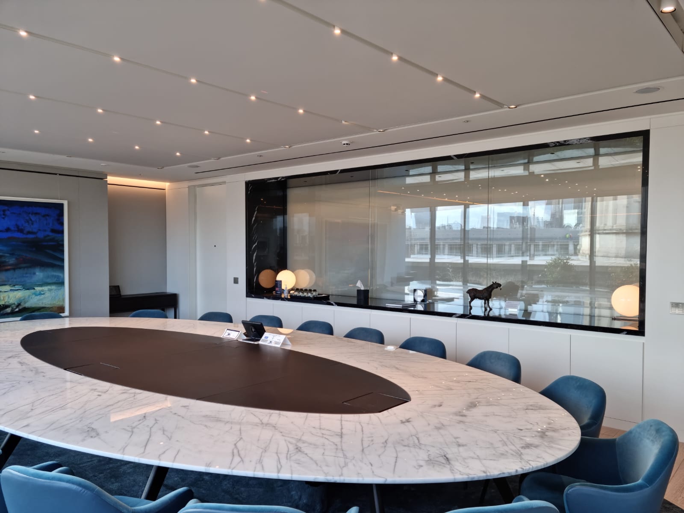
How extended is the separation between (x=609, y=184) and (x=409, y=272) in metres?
2.84

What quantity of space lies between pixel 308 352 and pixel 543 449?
2.20 m

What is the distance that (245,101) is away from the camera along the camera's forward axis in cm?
410

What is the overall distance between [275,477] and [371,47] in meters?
2.52

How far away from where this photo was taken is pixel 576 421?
2.49 metres

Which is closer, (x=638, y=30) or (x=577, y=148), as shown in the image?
(x=638, y=30)

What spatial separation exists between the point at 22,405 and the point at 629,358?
490 centimetres

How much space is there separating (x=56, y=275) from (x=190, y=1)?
6.44 m

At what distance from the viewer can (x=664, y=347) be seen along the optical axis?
4.38 m

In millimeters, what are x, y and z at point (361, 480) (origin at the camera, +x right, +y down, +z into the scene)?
(70, 830, 1753)

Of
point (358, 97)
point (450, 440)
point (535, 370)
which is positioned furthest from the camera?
point (535, 370)

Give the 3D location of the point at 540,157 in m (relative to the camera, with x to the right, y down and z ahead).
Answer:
(2.40, -1.21, 5.75)

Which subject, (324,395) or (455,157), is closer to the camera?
(324,395)

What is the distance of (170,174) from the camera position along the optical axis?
831cm

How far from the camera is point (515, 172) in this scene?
5973 millimetres

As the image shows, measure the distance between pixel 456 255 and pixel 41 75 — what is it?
5.04 metres

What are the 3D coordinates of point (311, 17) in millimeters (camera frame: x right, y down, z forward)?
(-169, -1321, 2621)

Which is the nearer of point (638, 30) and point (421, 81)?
point (638, 30)

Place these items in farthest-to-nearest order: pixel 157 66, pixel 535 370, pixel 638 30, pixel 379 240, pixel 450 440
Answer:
pixel 379 240, pixel 535 370, pixel 157 66, pixel 638 30, pixel 450 440

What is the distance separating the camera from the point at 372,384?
298 centimetres

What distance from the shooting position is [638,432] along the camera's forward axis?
2.30 meters

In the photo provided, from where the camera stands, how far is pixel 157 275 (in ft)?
31.9

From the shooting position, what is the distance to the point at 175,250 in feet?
31.6
